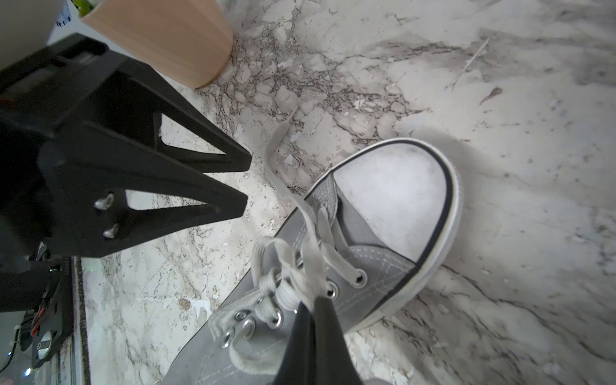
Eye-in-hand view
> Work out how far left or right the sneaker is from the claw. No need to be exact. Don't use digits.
Right twenty-six millimetres
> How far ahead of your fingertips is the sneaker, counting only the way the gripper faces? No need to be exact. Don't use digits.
Twenty-seven millimetres
